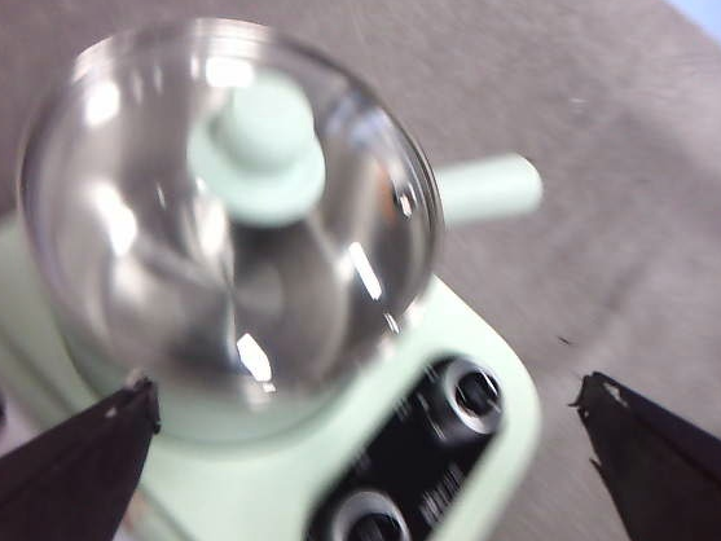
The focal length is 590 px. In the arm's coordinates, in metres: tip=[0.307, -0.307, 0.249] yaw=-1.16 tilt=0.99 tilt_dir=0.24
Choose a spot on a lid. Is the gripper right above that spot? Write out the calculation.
Lid: at (259, 149)
Where the gripper would land: (278, 531)
Error right in the image ≈ -0.031 m
Error up in the image ≈ 0.092 m
Image right, in the arm's axes = (cos(yaw), sin(yaw)) = (cos(-1.16), sin(-1.16)) = (0.399, -0.917)
Image up, in the arm's axes = (-sin(yaw), cos(yaw)) = (0.917, 0.399)
Move = error right * image right + error up * image up = -0.031 * (0.399, -0.917) + 0.092 * (0.917, 0.399) = (0.072, 0.065) m
Goal = tip + move = (0.307, -0.307) + (0.072, 0.065) = (0.379, -0.242) m
Length of the move = sqrt(0.072^2 + 0.065^2) = 0.097 m
Lined up (within 0.02 m)? 0.097 >= 0.02, so no
